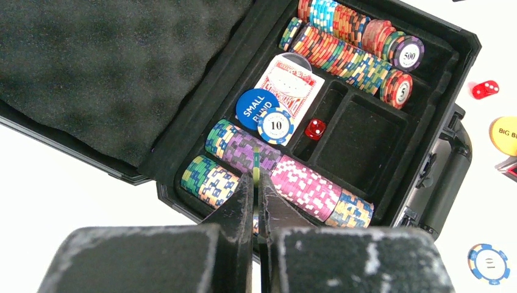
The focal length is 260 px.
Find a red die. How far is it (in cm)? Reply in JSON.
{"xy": [316, 126], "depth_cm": 29.0}
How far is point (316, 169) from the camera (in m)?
0.28
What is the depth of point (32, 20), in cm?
18.4
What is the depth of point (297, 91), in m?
0.29
